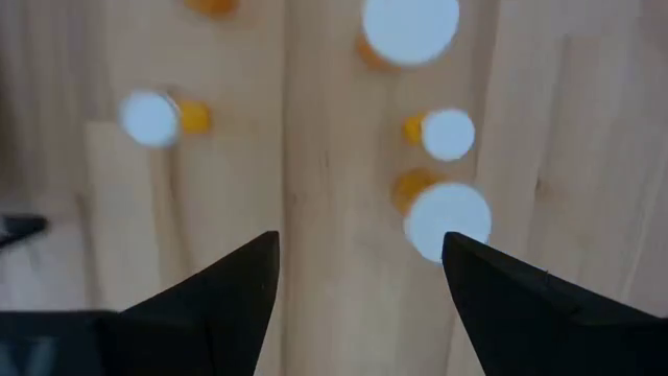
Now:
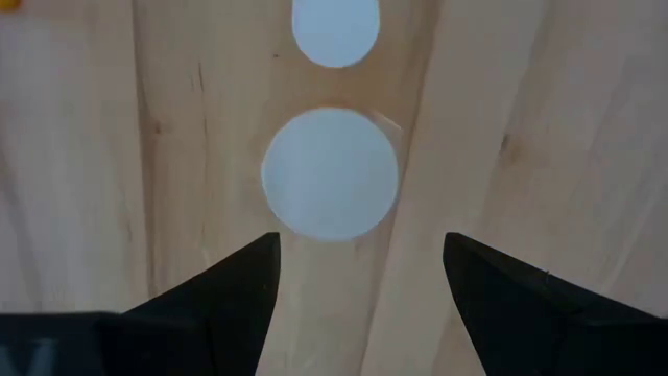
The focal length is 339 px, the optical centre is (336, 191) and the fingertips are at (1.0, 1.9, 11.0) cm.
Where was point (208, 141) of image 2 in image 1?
[332, 205]
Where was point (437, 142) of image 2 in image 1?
[491, 188]
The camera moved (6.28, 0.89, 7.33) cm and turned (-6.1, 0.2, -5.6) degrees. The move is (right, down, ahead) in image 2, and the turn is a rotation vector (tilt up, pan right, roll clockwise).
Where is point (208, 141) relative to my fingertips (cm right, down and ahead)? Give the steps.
In image 1: (332, 205)
Lens distortion: small
With the camera's turn undone = (332, 205) rotated by (6.1, -0.2, 5.6) degrees = (331, 168)
Parallax in x = 331 - 208 = 123 px
Pixels from centre = 331 - 336 = -5 px
Depth = (focal length * move right - pixels from centre * move ahead) / parallax = (339 * 6.28 - (-5) * 7.33) / 123 = (2128.92 - (-36.65)) / 123 = 2165.57 / 123 = 17.6 cm
Right of the camera = (x - centre x) * depth / focal length = (208 - 336) * 17.6 / 339 = -6.6 cm
Down from the camera = (y - centre y) * depth / focal length = (141 - 191) * 17.6 / 339 = -2.6 cm
Offset = (right, down, depth) - fingertips = (-6.6, -2.6, 17.6) - (1.0, 1.9, 11.0) = (-7.6, -4.5, 6.6) cm
If I closed now, would that point be between the fingertips? no
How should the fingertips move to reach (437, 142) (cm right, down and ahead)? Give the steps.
In image 1: (491, 188)
Lens distortion: small
With the camera's turn undone = (491, 188) rotated by (6.1, -0.2, 5.6) degrees = (492, 167)
Parallax in x = 492 - 437 = 55 px
Pixels from centre = 492 - 336 = 156 px
Depth = (focal length * move right - pixels from centre * move ahead) / parallax = (339 * 6.28 - 156 * 7.33) / 55 = (2128.92 - 1143.48) / 55 = 985.44 / 55 = 17.9 cm
Right of the camera = (x - centre x) * depth / focal length = (437 - 336) * 17.9 / 339 = 5.3 cm
Down from the camera = (y - centre y) * depth / focal length = (142 - 191) * 17.9 / 339 = -2.6 cm
Offset = (right, down, depth) - fingertips = (5.3, -2.6, 17.9) - (1.0, 1.9, 11.0) = (4.3, -4.5, 6.9) cm
If I closed now, would that point be between the fingertips? no
